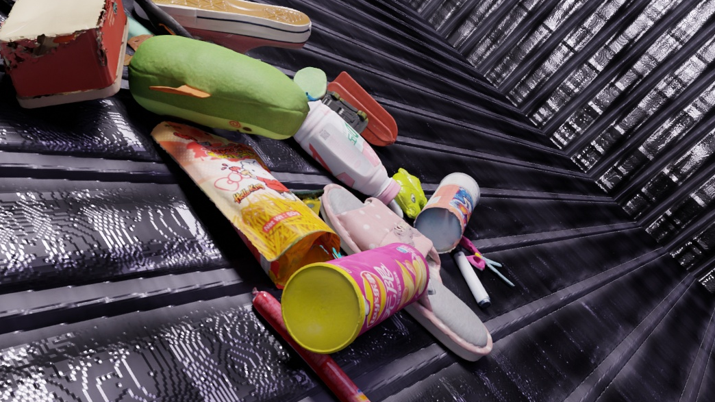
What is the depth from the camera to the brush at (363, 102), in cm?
105.8
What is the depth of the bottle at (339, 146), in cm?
86.1
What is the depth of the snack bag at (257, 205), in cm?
62.7
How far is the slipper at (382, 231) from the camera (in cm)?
74.4
